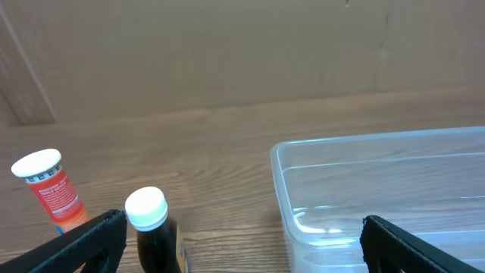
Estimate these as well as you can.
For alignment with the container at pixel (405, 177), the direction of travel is right.
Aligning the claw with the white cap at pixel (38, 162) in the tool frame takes 171 mm to the left and 37 mm down.
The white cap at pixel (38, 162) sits 203 mm from the gripper's fingertips.
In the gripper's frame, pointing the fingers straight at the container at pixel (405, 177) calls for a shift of 198 mm to the right and 102 mm down.
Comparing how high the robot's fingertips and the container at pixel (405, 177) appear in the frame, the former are lower.
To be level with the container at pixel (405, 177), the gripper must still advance 175 mm.
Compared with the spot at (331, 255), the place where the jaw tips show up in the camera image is higher.
